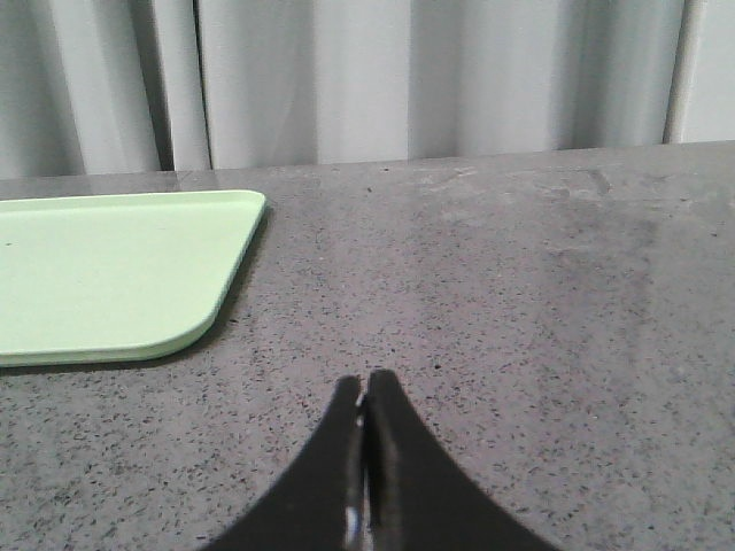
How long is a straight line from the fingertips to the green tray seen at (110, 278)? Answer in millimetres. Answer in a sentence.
The distance separating the green tray from the fingertips is 323 millimeters.
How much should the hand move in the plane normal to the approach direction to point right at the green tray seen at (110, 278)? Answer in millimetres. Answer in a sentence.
It's 177 millimeters to the left and 75 millimeters down in the gripper's frame.
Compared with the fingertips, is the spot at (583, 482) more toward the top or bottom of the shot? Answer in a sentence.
The spot at (583, 482) is closer to the bottom edge than the fingertips.
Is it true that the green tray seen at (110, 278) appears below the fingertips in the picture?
No.
